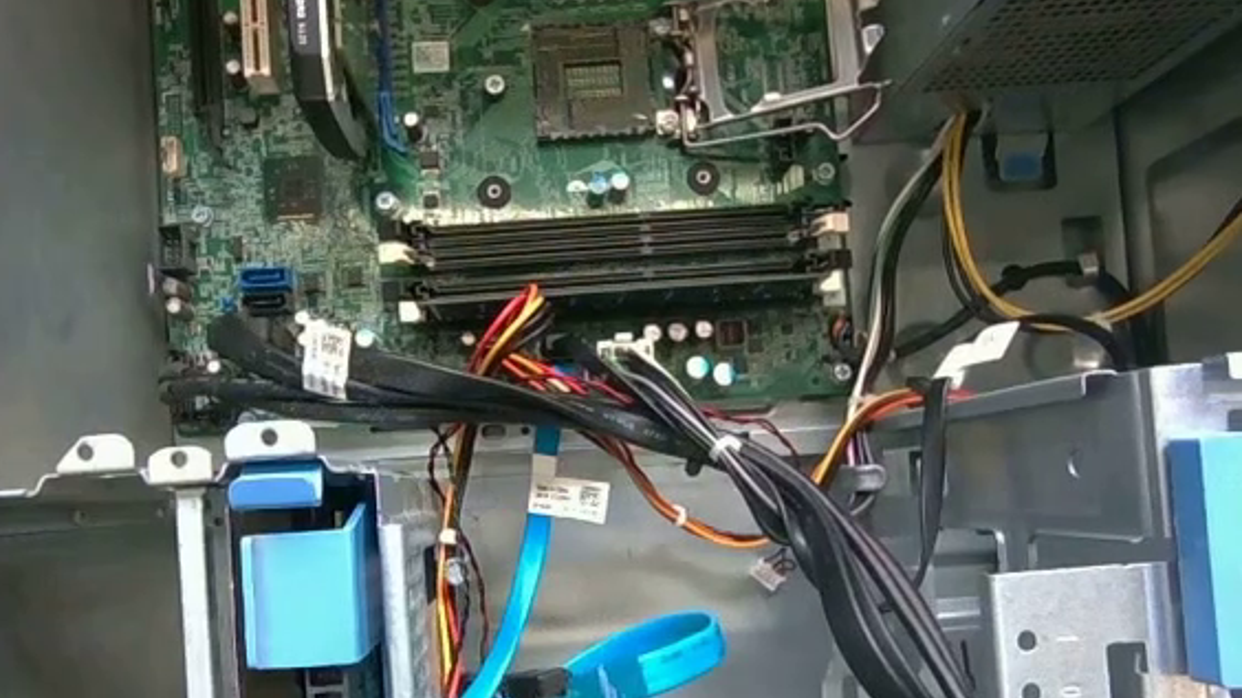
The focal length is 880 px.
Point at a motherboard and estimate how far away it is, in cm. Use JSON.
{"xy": [421, 124], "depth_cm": 31.1}
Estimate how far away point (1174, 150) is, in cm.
29.7
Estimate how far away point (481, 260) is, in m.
0.299
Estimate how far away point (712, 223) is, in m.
0.303
